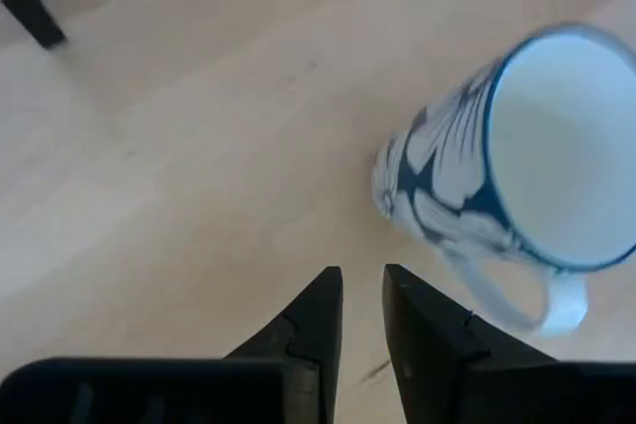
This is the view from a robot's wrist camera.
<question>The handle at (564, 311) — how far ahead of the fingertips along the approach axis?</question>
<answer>approx. 2.3 cm</answer>
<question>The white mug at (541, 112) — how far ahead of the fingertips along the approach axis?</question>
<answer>approx. 4.7 cm</answer>
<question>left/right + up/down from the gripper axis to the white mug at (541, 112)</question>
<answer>right by 7.1 cm, up by 4.4 cm</answer>
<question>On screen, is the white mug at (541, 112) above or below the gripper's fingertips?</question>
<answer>above</answer>
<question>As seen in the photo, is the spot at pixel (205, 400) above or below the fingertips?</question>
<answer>below</answer>
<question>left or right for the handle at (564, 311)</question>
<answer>right</answer>
